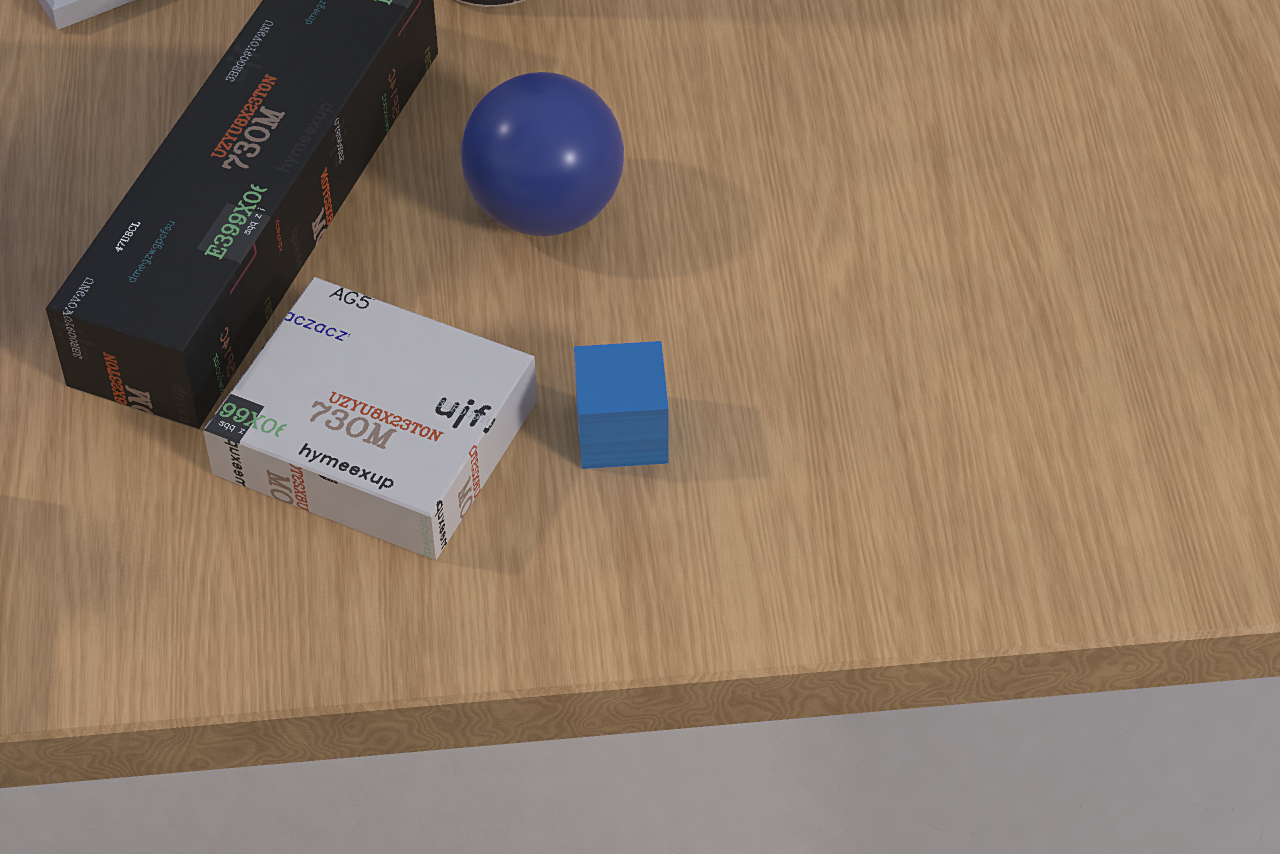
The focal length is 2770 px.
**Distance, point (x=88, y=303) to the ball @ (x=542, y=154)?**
Approximately 6.3 inches.

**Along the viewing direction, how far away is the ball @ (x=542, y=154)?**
Approximately 36.8 inches.

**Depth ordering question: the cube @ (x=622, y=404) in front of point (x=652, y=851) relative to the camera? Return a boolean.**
True

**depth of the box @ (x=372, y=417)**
Approximately 35.3 inches.

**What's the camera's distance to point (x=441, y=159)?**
Approximately 39.4 inches.

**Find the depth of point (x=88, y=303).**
Approximately 35.6 inches.

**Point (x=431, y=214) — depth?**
Approximately 38.8 inches.

